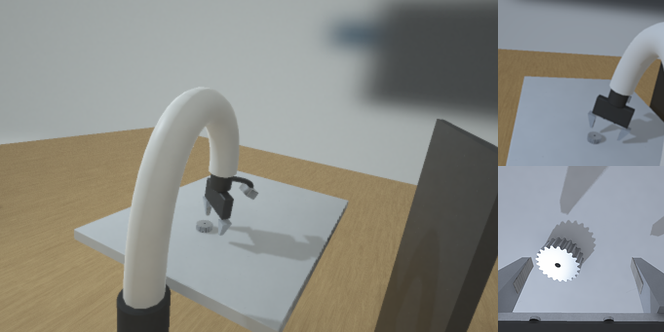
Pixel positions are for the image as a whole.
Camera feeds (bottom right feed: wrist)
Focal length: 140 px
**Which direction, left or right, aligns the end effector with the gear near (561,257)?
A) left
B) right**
A

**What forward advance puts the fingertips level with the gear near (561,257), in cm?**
1.2 cm

